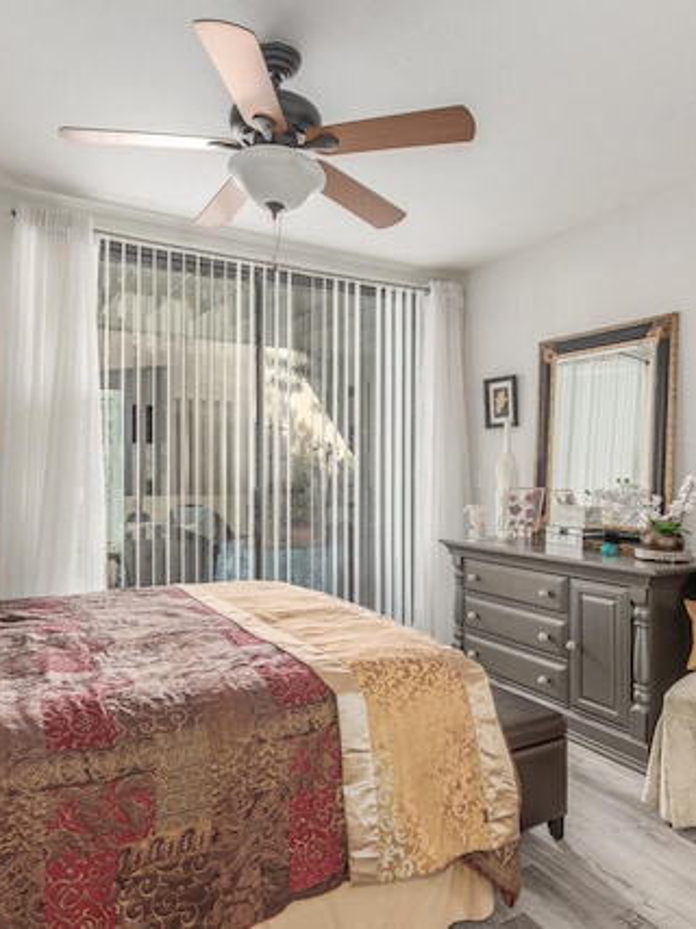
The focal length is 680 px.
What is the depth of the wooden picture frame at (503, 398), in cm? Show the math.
Edge pixels: (501, 375), (501, 427)
Physical size ≈ 34.3 cm
Apparent size = 427 - 375 = 52 px
Depth = focal length · physical size / apparent size = 680 · 34.3 / 52 = 448.5 cm
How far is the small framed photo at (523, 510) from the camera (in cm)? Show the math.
Edge pixels: (525, 487), (525, 539)
Physical size ≈ 30.3 cm
Apparent size = 539 - 487 = 52 px
Depth = focal length · physical size / apparent size = 680 · 30.3 / 52 = 396.2 cm
